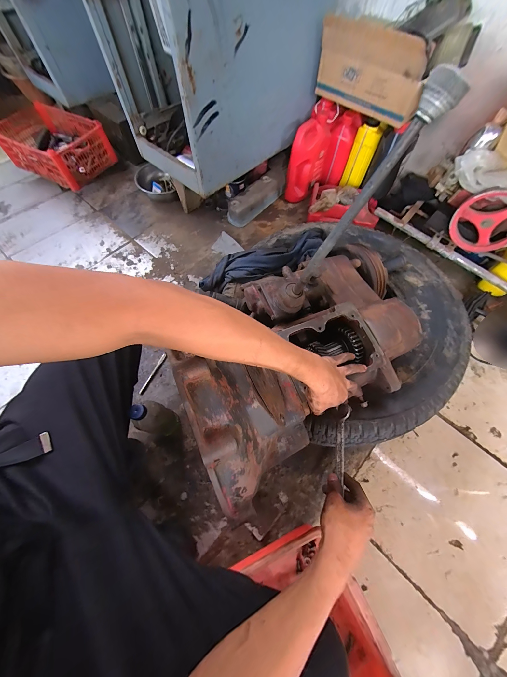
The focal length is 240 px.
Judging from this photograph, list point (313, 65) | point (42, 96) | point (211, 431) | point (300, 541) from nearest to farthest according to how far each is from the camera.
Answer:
point (211, 431) < point (300, 541) < point (313, 65) < point (42, 96)

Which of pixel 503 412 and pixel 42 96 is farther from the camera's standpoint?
pixel 42 96

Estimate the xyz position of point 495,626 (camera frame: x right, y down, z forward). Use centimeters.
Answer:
(53.1, 63.0, 52.1)

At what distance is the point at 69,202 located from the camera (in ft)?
3.660

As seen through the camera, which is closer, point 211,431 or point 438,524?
point 211,431

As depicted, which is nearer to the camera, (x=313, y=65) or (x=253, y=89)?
(x=253, y=89)

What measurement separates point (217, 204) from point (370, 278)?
2.598 ft

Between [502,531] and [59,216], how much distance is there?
1.908 m

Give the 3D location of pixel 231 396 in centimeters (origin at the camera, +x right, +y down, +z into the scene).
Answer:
(-2.9, 7.6, 31.2)

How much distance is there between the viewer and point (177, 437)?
66.1 centimetres

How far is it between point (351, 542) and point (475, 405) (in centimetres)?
71.3

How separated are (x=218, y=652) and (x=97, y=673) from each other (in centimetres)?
14.4

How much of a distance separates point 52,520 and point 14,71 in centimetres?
221.0

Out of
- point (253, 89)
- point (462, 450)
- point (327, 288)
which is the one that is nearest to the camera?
point (327, 288)

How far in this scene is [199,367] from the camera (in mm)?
294

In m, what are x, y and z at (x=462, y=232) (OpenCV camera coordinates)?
(0.718, -0.365, 0.817)

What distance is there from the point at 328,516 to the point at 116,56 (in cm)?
134.5

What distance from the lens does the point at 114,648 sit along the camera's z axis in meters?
0.278

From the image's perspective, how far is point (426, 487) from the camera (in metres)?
0.635

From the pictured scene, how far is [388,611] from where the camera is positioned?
529 millimetres

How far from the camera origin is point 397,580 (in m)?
0.551

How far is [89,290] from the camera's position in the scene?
0.190 metres

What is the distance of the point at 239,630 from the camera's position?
27.1cm
